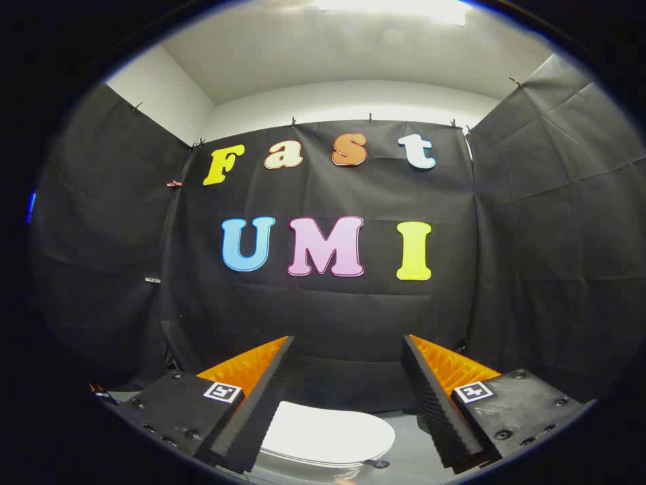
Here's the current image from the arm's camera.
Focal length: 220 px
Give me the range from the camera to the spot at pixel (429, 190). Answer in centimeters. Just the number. 98.2
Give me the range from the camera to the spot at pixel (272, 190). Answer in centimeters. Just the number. 114.8
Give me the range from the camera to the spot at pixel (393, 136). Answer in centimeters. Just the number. 111.2
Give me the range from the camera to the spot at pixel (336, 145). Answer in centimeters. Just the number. 116.4
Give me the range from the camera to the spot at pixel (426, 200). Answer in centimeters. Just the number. 96.9
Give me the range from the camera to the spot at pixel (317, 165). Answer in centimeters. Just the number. 114.3
